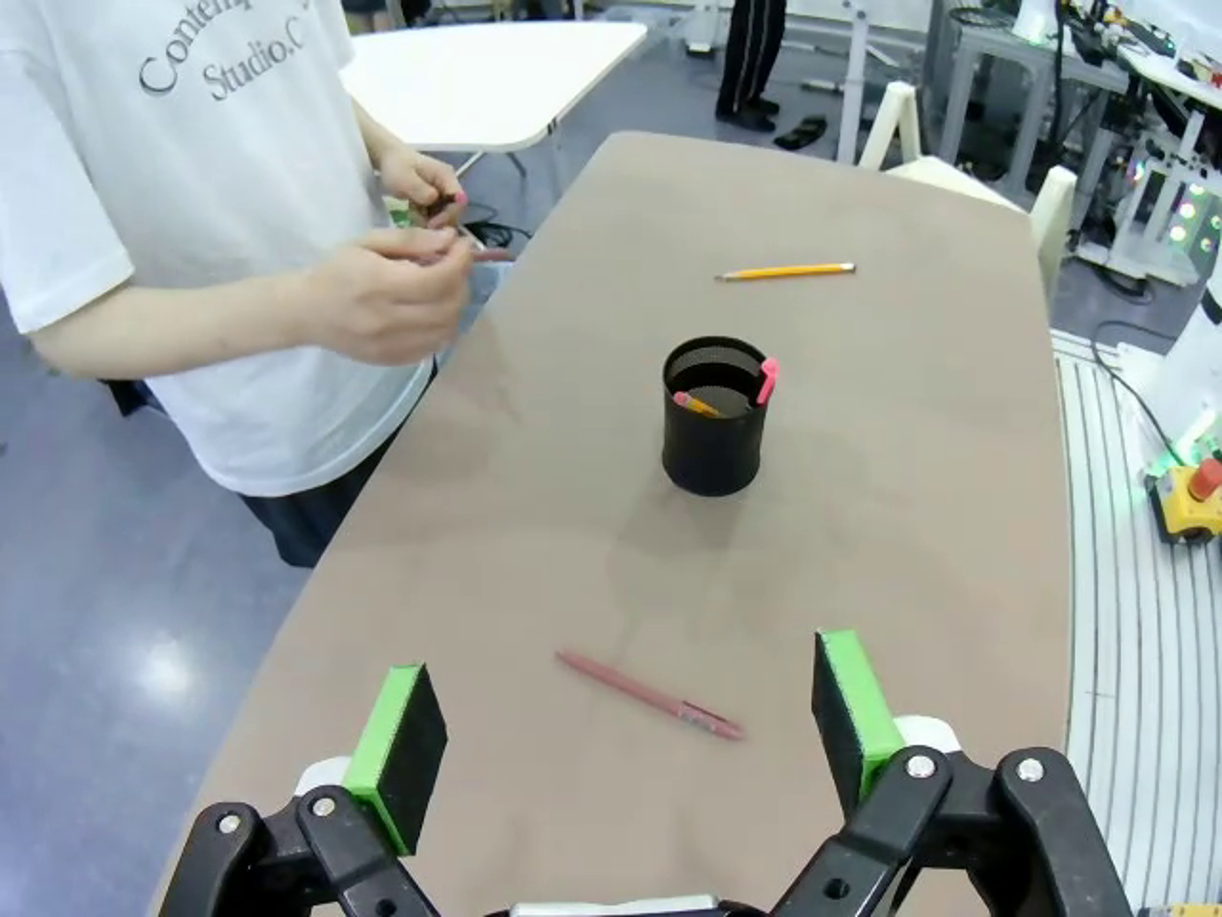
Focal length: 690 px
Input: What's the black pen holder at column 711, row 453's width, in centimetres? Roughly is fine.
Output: 7 centimetres
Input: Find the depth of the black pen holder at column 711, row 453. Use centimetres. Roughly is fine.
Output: 51 centimetres
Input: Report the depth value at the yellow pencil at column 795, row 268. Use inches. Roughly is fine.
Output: 28 inches
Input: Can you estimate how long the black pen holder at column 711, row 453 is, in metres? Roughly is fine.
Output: 0.12 metres
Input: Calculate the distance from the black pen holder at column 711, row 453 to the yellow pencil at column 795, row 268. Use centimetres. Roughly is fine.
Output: 31 centimetres
